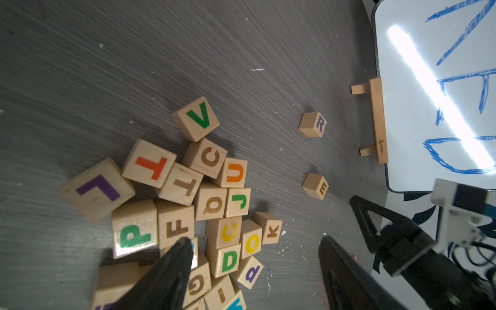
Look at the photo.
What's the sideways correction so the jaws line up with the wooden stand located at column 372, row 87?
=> The horizontal offset in the image from the tool tip to the wooden stand located at column 372, row 87 is 26 centimetres to the right.
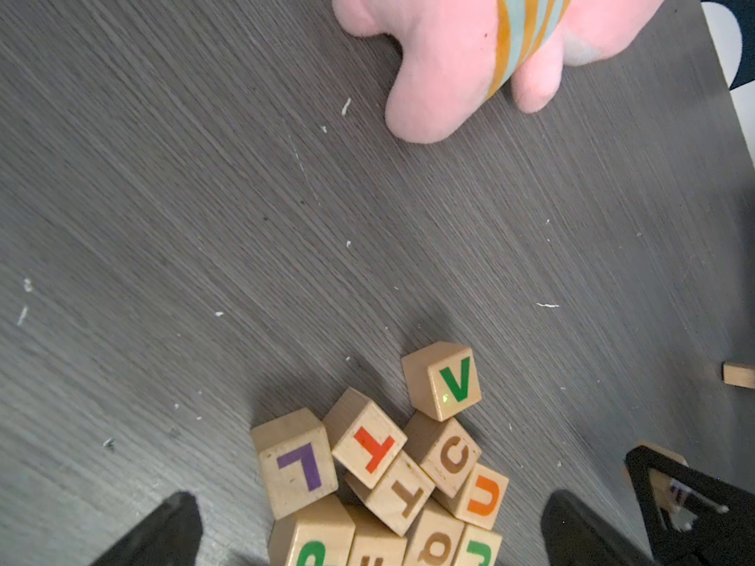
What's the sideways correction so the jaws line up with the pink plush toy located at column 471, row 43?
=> The horizontal offset in the image from the tool tip to the pink plush toy located at column 471, row 43 is 5 centimetres to the right.
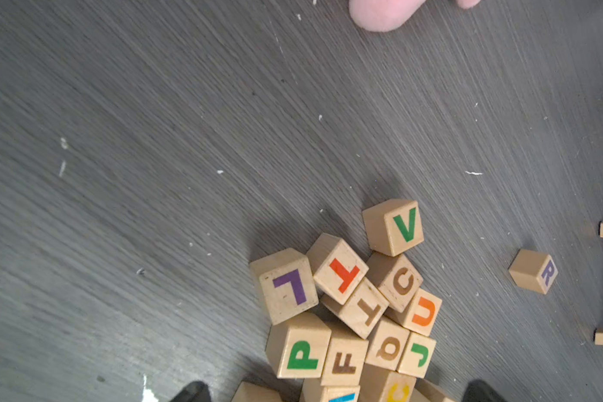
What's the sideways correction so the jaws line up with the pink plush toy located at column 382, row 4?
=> The horizontal offset in the image from the tool tip to the pink plush toy located at column 382, row 4 is 3 centimetres to the right.
